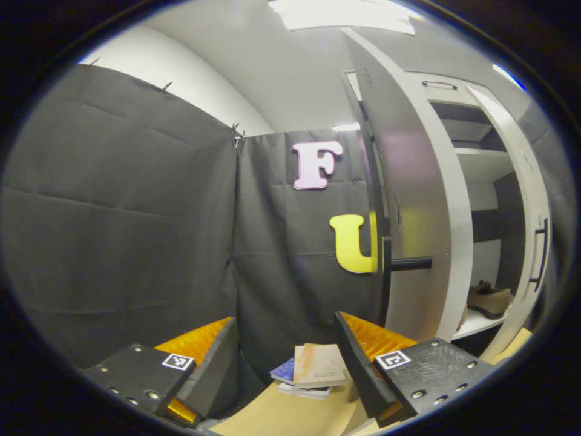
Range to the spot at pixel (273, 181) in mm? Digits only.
1071

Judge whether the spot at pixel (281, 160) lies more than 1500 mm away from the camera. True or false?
False

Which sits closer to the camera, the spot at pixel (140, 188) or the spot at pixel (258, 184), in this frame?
spot at pixel (140, 188)

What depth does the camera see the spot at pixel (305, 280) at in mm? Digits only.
961

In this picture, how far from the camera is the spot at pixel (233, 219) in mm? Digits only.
1068

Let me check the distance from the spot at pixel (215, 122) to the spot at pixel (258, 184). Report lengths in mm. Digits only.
582

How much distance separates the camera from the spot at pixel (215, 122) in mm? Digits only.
1061

